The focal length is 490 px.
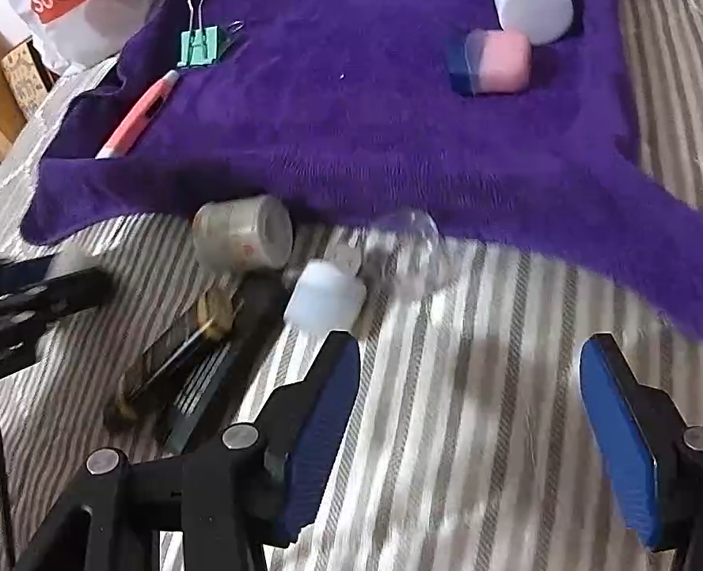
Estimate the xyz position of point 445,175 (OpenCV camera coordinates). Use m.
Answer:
(0.028, -0.033, 0.143)

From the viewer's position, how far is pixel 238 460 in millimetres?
78

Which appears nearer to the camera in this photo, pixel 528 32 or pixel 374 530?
pixel 374 530

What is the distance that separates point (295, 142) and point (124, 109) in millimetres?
169

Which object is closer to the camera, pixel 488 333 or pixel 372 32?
pixel 488 333

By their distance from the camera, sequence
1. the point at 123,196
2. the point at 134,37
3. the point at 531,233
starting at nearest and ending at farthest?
the point at 531,233 → the point at 123,196 → the point at 134,37

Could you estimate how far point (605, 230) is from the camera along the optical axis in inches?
5.05

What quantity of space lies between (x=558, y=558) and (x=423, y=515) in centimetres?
4.1

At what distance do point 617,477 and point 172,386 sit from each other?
155 millimetres

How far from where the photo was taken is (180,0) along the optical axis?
33.7 cm

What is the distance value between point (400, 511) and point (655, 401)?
0.282 feet

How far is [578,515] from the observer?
0.380ft

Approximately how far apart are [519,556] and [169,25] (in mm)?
397

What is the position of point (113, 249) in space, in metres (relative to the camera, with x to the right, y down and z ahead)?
(-0.137, -0.015, 0.255)

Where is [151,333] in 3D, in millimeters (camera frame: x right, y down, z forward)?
(-93, 24, 212)

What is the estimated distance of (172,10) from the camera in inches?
13.06

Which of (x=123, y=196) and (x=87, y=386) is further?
(x=123, y=196)

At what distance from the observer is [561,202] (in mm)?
130

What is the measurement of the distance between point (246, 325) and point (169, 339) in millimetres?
33

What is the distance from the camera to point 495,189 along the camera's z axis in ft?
0.454

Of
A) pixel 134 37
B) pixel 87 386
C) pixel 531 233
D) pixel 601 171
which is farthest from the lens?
pixel 134 37

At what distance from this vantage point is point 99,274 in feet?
0.755

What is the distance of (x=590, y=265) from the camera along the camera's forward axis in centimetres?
14.4
